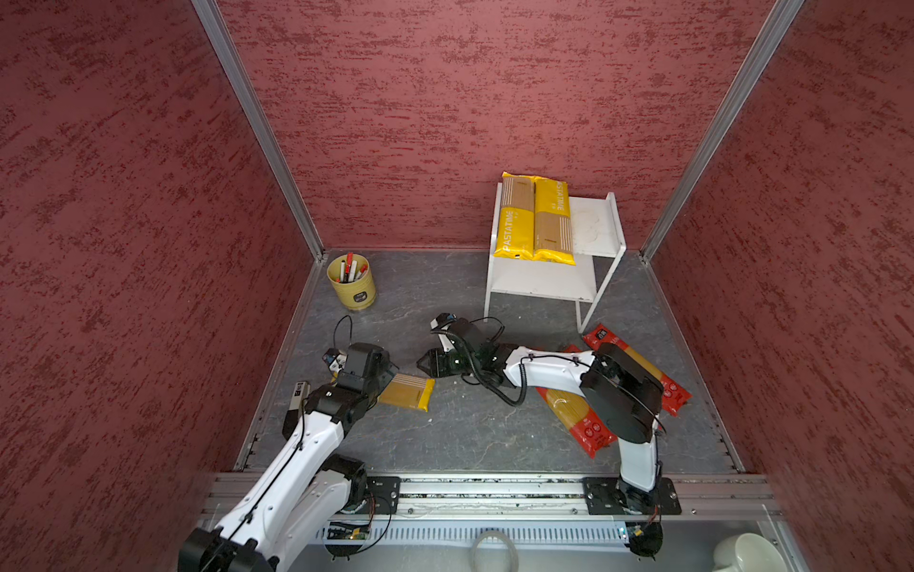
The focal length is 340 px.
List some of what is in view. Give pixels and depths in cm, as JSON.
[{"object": "yellow chopstick holder cup", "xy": [351, 276], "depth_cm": 102.2}, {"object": "white cable loop", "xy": [496, 533], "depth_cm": 71.4}]
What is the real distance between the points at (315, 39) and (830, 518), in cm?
141.4
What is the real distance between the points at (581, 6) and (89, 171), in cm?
91.7
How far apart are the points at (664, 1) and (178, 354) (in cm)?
120.7
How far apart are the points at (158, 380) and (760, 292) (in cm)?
125.5
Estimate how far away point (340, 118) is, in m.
0.90
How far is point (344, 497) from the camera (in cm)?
62.6
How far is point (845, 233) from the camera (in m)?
0.62
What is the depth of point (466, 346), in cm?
69.6
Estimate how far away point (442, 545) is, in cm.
70.2
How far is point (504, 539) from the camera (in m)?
0.71
